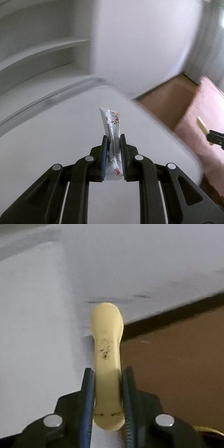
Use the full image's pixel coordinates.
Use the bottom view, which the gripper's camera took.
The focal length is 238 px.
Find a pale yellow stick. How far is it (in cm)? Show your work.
Position in the image: (106, 359)
Edge pixels: (94, 366), (121, 366)
Apparent span = 121 − 94 = 27 px
Physical span ≈ 1.4 cm
Depth = focal length × physical span ÷ apparent span = 238 × 1.4 ÷ 27 = 12.3 cm
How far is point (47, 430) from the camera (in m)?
0.072
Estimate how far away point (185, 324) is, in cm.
92.4
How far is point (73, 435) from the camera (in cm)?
7.4
